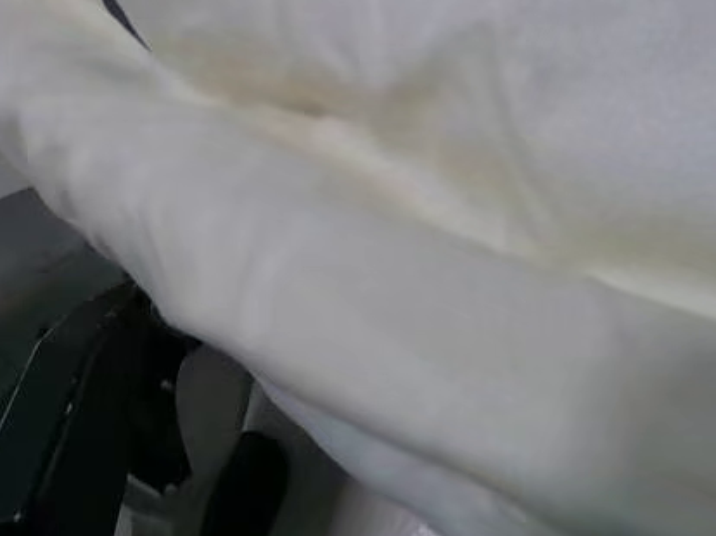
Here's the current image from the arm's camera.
the surface at (68, 434) camera distance (cm):
7.8
the surface at (75, 446) depth from viewpoint (cm):
8.0
sensor-to-surface at (89, 344) distance (cm):
8.9
